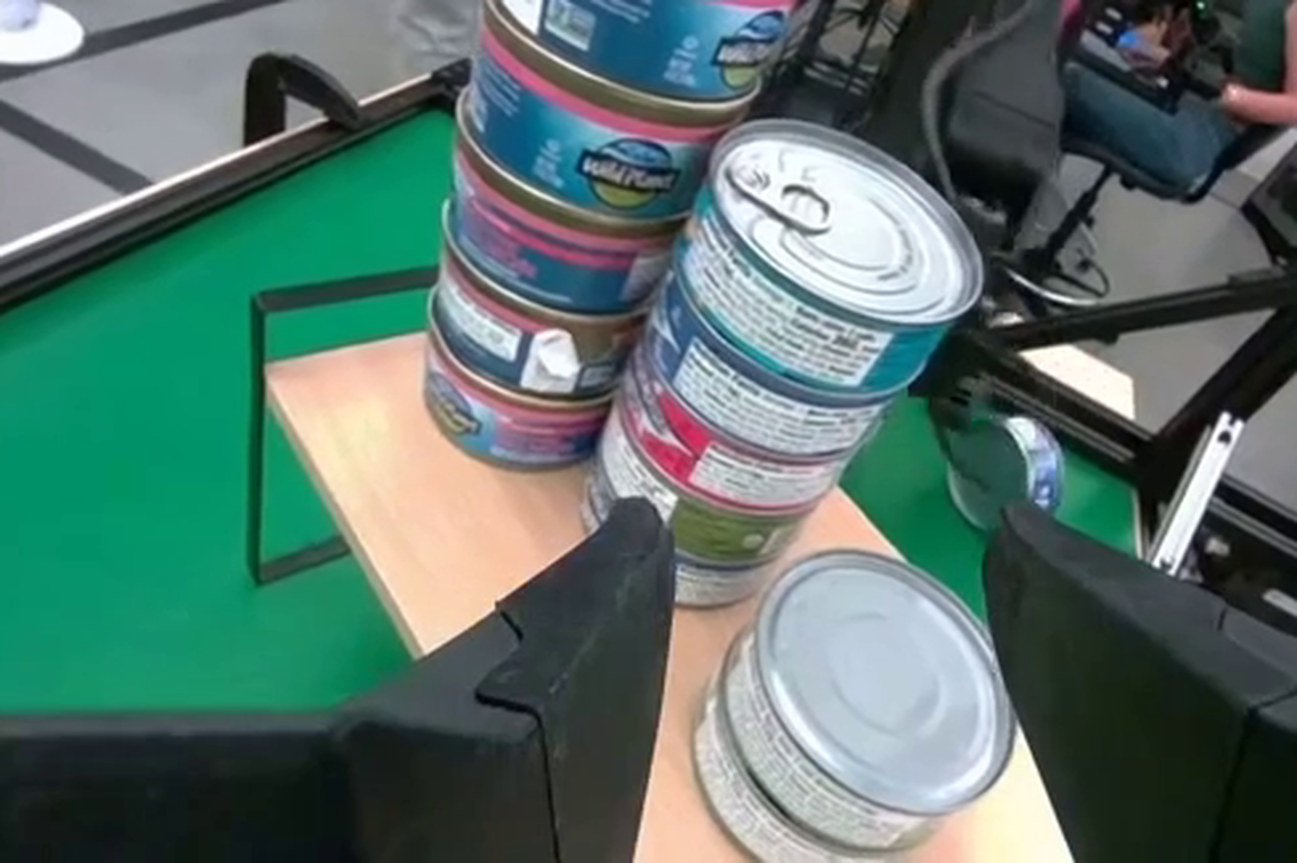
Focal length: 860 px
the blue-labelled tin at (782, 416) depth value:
24.9 cm
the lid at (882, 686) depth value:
25.1 cm
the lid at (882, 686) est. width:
8.3 cm
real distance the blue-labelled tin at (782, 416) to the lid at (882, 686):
8.5 cm
